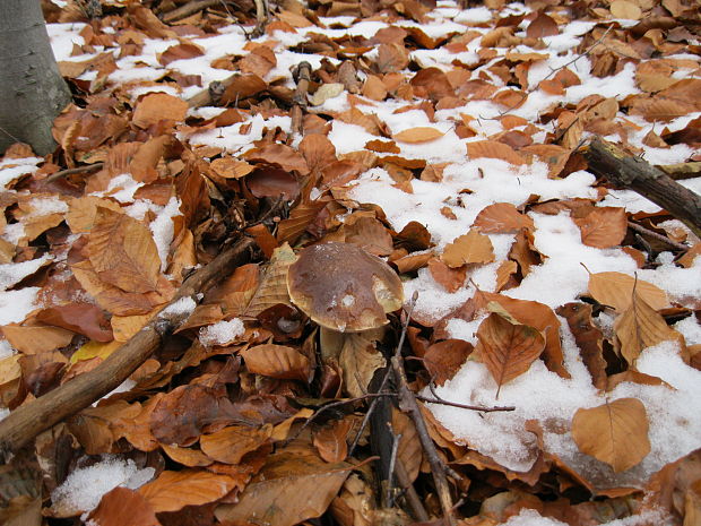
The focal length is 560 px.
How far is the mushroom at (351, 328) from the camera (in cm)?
45.1
